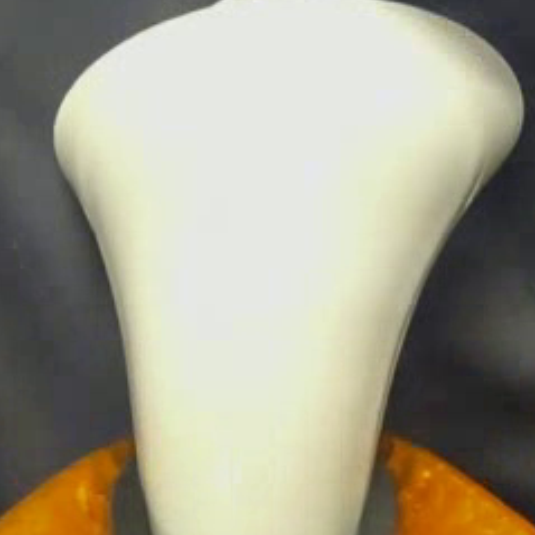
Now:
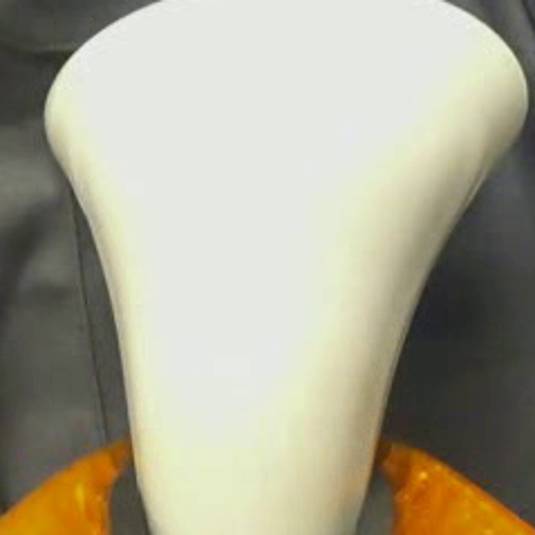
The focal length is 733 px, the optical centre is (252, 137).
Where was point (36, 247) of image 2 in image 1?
out of view
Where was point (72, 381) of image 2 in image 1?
out of view
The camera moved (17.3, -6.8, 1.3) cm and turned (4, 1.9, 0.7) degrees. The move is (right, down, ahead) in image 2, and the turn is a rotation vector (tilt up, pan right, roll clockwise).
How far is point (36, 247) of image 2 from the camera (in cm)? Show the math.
In image 1: out of view, so can't triangulate
Depth ≈ 18.2 cm
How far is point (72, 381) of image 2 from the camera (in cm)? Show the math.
In image 1: out of view, so can't triangulate
Depth ≈ 17.7 cm
